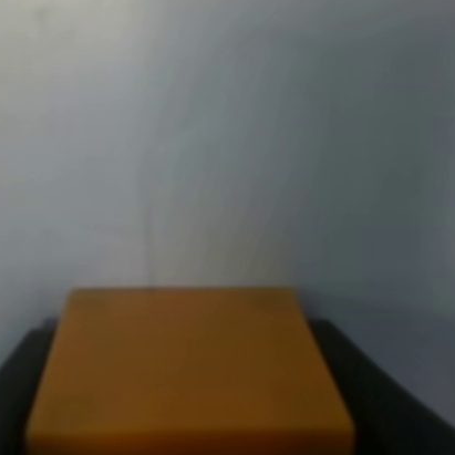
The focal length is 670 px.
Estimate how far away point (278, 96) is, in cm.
11.3
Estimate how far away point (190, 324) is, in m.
0.12
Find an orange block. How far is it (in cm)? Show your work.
Location: (155, 371)
Opposite edges: (44, 371), (328, 371)
Apparent span = 328 − 44 = 284 px
Real span ≈ 4.4 cm
Depth = focal length × real span ÷ apparent span = 670 × 4.4 ÷ 284 = 10.4 cm
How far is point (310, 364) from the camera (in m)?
0.11
